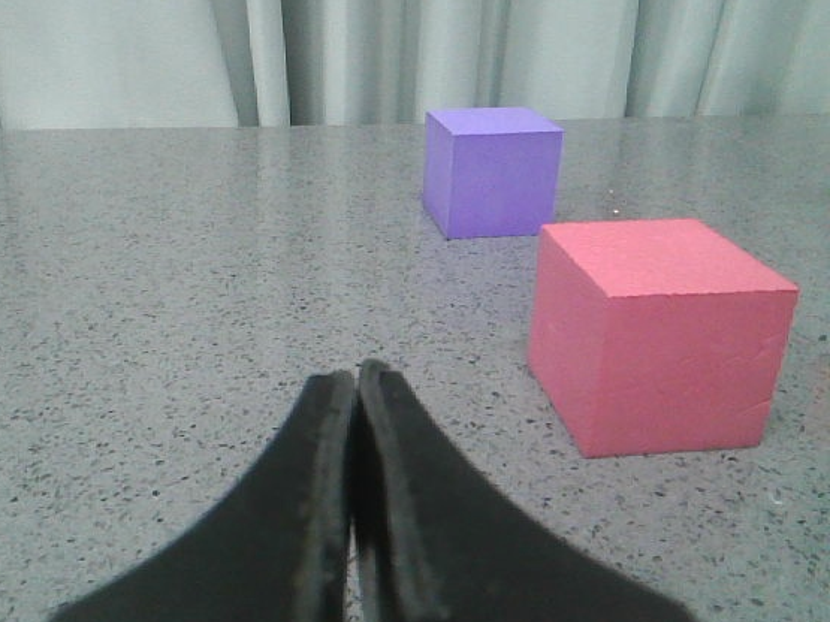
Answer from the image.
How far should the jaws open to grab the purple cube at (492, 169)?
Approximately 0.080m.
What's the as-the-crow-flies distance from the pink-red cube at (657, 332) to the purple cube at (492, 169)?
Approximately 0.185m.
Can you tell me whether the pink-red cube at (657, 332) or the purple cube at (492, 169) is closer to the camera?
The pink-red cube.
